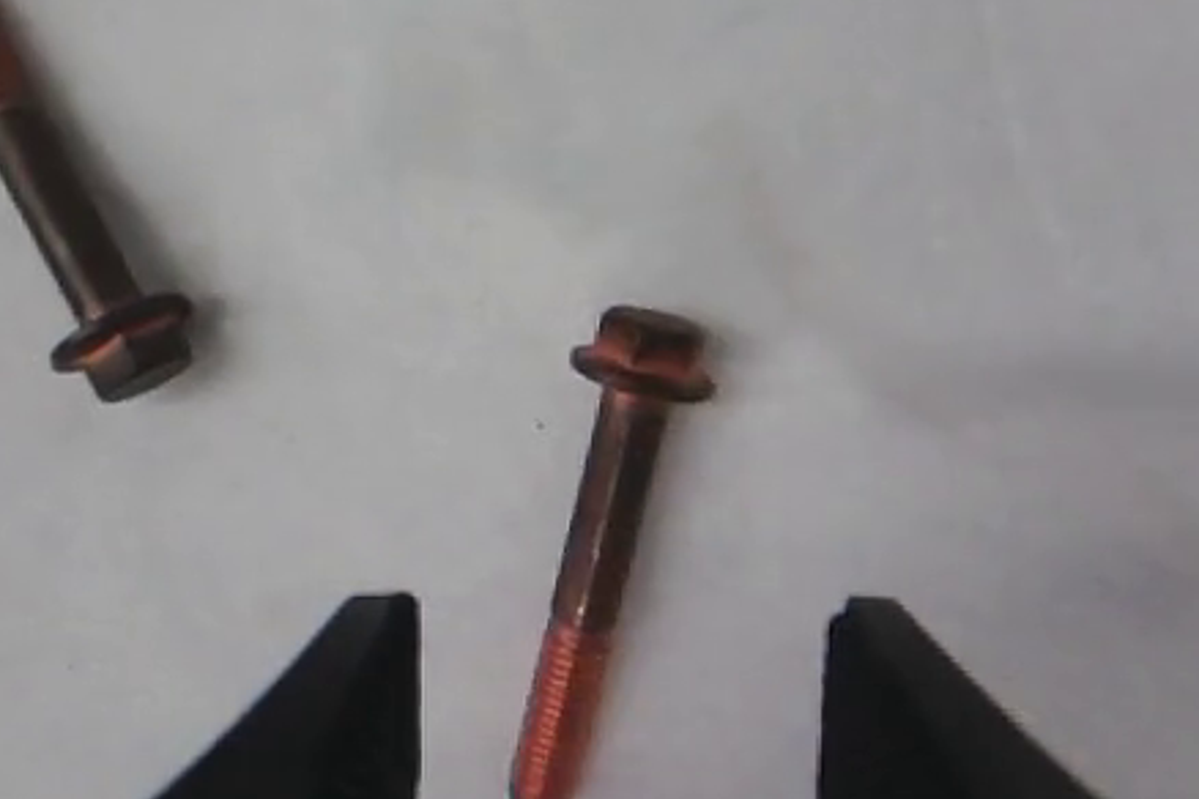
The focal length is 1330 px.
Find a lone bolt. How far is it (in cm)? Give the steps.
Location: (609, 554)
Edge pixels: (585, 765), (651, 310)
Size in the image = sqrt((651 - 585)**2 + (765 - 310)**2) = 460 px
Physical size ~ 6.6 cm
Distance = focal length * physical size / size in the image = 1330 * 6.6 / 460 = 19.1 cm
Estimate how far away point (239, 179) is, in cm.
18.8
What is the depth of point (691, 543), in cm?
18.5
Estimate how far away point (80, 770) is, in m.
0.197
